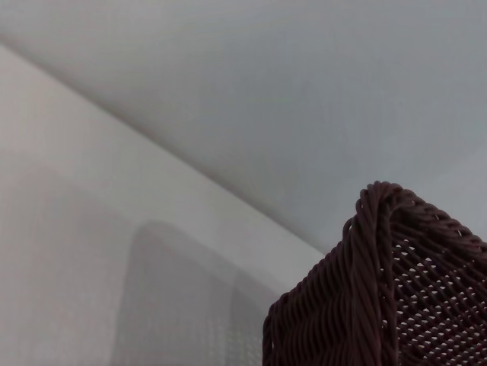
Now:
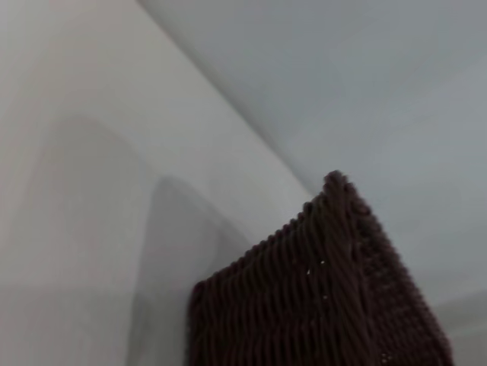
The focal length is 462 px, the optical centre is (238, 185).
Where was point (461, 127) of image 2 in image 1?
[486, 200]
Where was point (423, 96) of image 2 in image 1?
[441, 179]
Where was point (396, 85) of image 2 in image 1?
[412, 174]
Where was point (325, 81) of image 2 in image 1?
[344, 180]
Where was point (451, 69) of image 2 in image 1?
[464, 153]
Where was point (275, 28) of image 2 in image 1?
[289, 146]
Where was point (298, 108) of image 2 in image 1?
[323, 205]
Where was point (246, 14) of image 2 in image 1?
[261, 139]
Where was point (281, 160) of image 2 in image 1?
[314, 251]
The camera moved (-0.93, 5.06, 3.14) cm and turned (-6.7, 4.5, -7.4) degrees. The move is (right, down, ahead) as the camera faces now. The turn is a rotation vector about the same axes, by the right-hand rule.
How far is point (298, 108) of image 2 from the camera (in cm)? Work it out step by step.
Match in image 1: (323, 205)
Lens distortion: small
Without the rotation = (323, 205) rotated by (6.7, -4.5, 7.4) degrees = (286, 159)
Shift in y = 159 - 108 = 51 px
Pixels from centre = 159 - 185 = -26 px
Depth = (focal length * move down - pixels from centre * move ahead) / shift = (462 * 5.06 - (-26) * 3.14) / 51 = (2337.72 - (-81.64)) / 51 = 2419.36 / 51 = 47.4 cm
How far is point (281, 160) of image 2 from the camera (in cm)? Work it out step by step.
Match in image 1: (314, 251)
Lens distortion: small
Without the rotation = (314, 251) rotated by (6.7, -4.5, 7.4) degrees = (271, 203)
Shift in y = 203 - 160 = 43 px
Pixels from centre = 203 - 185 = 18 px
Depth = (focal length * move down - pixels from centre * move ahead) / shift = (462 * 5.06 - 18 * 3.14) / 43 = (2337.72 - 56.52) / 43 = 2281.2 / 43 = 53.1 cm
